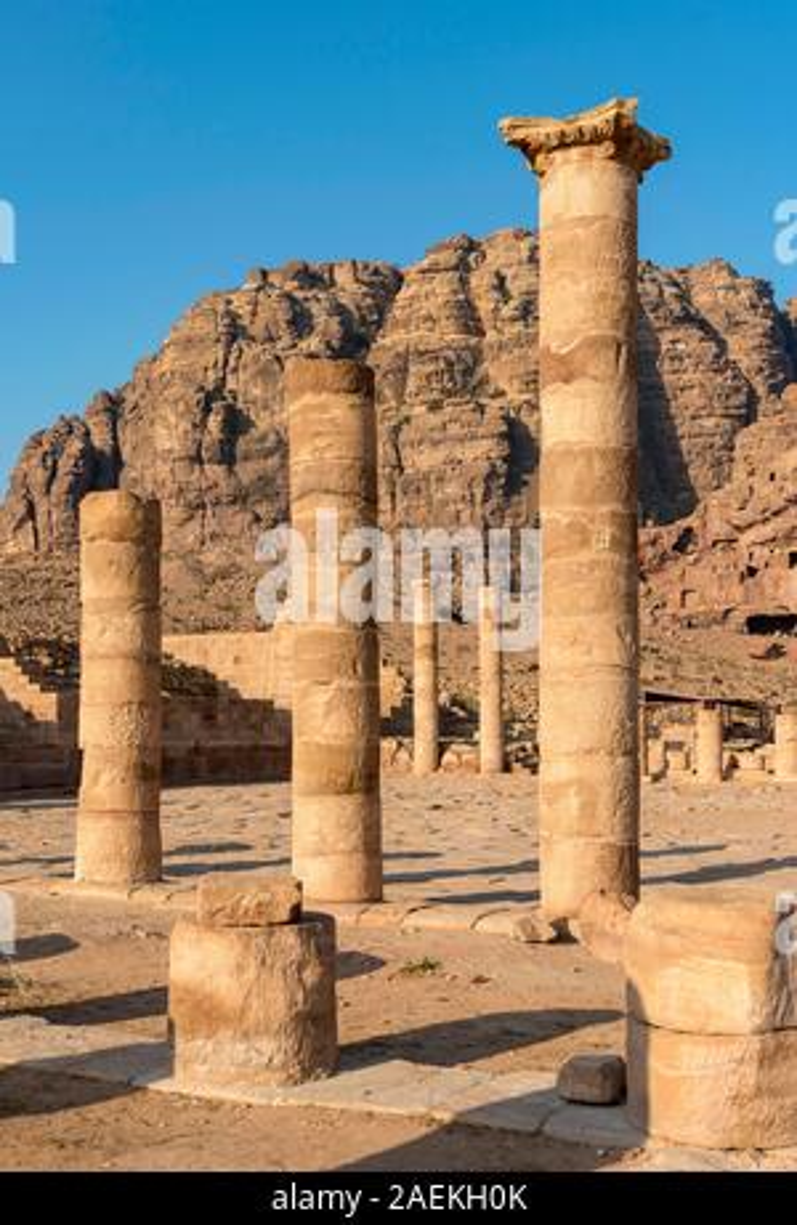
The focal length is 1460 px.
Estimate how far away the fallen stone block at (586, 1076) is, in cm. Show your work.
Edges: (556, 1080), (625, 1080)
True size ≈ 31.4 cm
Size in pixels = 625 - 556 = 69 px
Distance = focal length × true size / size in pixels = 1460 × 31.4 / 69 = 664.4 cm
